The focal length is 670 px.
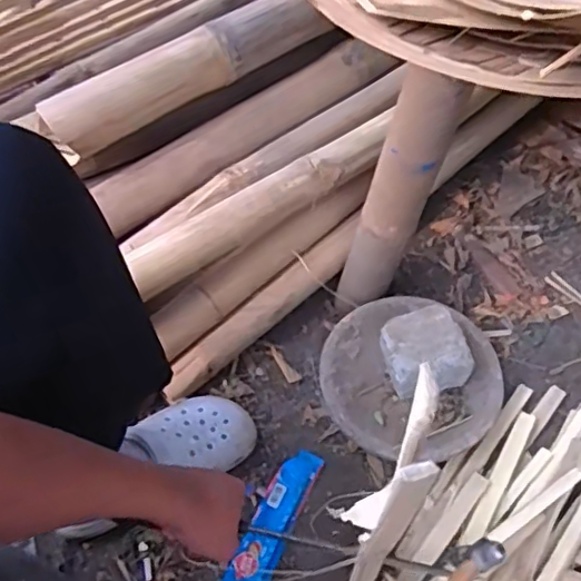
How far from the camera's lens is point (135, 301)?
2.257ft

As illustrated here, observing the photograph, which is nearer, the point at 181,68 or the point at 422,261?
the point at 181,68

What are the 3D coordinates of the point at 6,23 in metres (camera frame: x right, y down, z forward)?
(-0.341, -0.319, 0.867)

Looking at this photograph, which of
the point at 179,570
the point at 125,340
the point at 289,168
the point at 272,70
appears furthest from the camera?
the point at 272,70

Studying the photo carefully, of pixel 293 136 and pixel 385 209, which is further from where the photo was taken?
pixel 293 136

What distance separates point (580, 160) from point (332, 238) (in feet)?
1.632

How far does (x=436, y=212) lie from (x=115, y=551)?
2.370ft

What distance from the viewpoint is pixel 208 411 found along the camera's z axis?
2.859ft

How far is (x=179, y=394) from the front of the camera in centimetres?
91.0

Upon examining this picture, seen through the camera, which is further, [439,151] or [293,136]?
[293,136]

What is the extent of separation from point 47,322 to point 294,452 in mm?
406

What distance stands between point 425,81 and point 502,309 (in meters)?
0.451

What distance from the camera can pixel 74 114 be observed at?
838 mm

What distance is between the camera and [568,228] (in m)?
1.111

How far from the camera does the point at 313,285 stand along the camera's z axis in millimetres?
991

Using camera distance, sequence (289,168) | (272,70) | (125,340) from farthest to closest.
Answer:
1. (272,70)
2. (289,168)
3. (125,340)

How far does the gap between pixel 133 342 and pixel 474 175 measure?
2.306 feet

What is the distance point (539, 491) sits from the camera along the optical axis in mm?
818

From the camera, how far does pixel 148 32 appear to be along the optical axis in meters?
1.111

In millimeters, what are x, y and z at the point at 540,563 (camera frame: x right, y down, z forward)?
(309, 337, 776)

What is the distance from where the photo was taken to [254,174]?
3.148 ft

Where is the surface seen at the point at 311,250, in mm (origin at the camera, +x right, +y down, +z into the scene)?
(32, -57, 998)

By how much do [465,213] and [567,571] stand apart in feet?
1.940
